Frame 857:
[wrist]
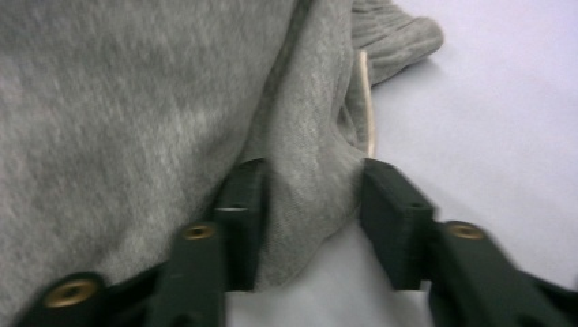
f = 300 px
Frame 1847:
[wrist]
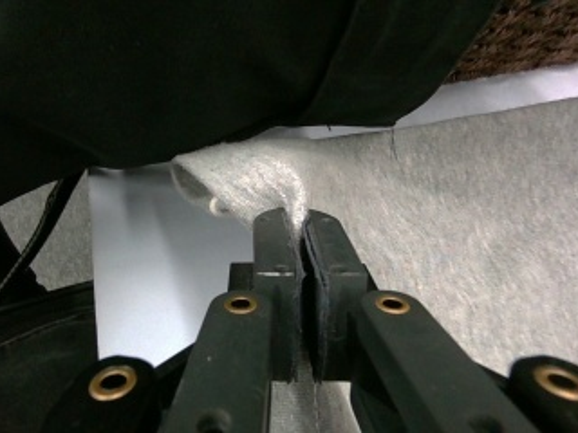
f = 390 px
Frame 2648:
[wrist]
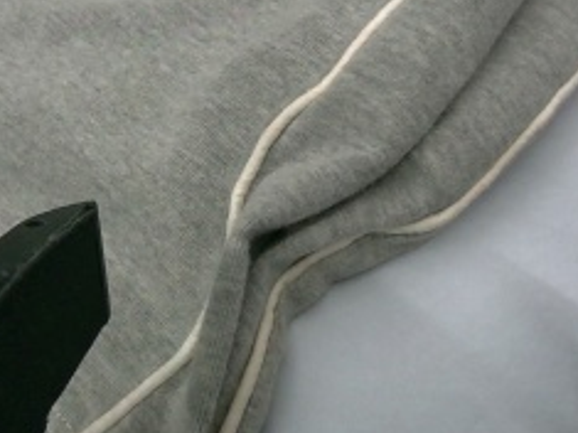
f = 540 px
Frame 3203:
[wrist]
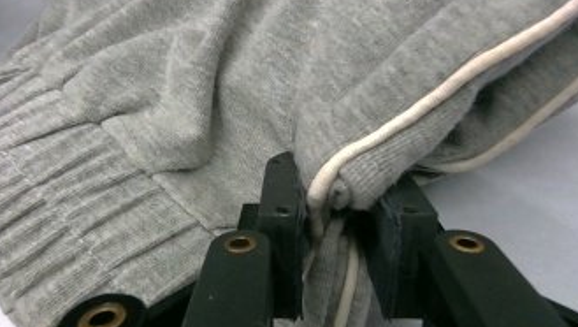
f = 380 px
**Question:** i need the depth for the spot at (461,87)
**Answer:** 7.4 cm

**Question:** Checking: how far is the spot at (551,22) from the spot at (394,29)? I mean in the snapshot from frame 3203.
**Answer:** 2.9 cm

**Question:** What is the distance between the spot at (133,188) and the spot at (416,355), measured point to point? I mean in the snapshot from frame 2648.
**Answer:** 8.4 cm

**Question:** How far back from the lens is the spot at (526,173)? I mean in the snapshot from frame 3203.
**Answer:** 11.5 cm

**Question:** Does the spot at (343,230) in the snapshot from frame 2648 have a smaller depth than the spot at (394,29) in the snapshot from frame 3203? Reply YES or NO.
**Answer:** NO

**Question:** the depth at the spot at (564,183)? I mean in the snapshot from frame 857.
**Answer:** 11.1 cm

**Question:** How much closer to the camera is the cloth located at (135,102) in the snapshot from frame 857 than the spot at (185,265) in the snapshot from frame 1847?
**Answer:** 10.7 cm

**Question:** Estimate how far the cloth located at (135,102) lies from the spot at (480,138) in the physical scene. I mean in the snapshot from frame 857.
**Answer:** 13.0 cm

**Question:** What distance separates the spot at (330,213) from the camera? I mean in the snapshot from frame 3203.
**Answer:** 8.8 cm

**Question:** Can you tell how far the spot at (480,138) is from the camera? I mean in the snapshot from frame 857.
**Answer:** 12.3 cm

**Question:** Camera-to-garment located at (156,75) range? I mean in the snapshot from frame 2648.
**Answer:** 16.5 cm

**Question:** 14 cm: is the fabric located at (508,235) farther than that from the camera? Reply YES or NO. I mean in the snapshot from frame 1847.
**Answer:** YES

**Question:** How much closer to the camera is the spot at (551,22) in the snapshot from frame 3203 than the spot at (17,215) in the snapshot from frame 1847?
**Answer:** 80.2 cm

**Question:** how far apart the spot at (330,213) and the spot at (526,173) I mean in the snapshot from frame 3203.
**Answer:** 6.9 cm

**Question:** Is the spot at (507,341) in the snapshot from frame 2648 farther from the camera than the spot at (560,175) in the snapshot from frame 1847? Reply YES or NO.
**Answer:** NO

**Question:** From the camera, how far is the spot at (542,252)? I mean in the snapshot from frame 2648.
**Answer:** 11.9 cm

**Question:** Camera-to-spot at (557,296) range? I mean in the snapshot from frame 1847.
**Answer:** 20.5 cm

